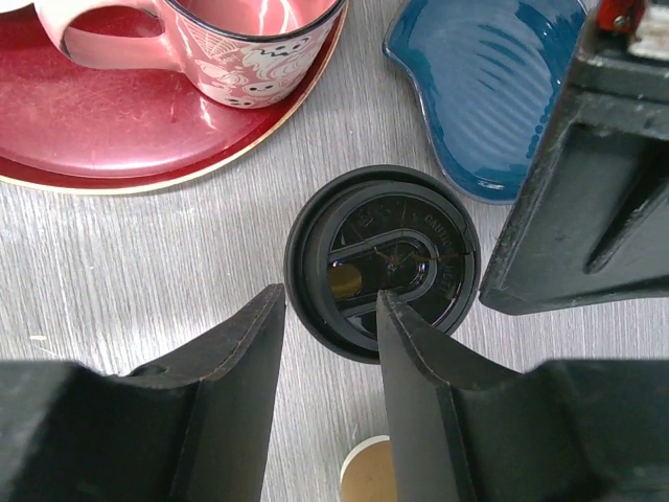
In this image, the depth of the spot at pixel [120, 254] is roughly 26.1 cm.
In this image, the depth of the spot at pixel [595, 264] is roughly 10.8 cm.
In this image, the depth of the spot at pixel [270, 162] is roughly 27.6 cm.
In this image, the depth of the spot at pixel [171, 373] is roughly 7.1 cm.
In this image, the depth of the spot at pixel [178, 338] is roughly 27.4 cm.
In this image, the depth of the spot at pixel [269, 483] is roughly 30.0 cm.
